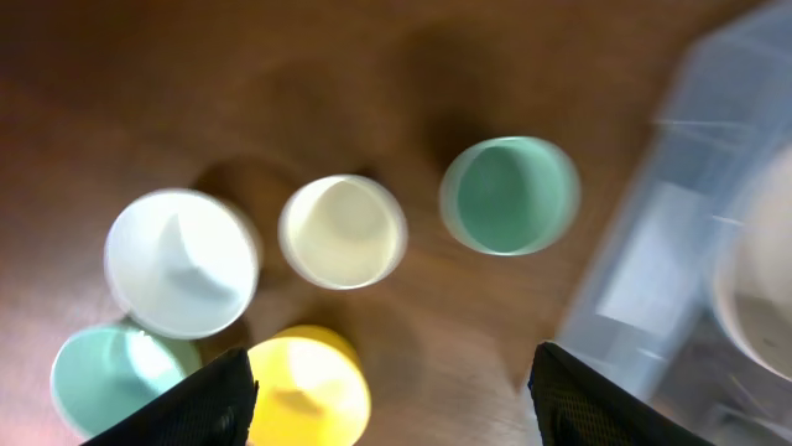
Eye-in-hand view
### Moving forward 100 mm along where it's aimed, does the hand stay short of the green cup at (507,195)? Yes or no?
Yes.

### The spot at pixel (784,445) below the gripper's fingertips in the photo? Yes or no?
Yes.

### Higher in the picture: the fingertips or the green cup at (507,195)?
The green cup at (507,195).

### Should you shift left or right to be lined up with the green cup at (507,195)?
Right.

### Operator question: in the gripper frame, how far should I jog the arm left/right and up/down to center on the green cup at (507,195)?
91 mm right, 52 mm down.

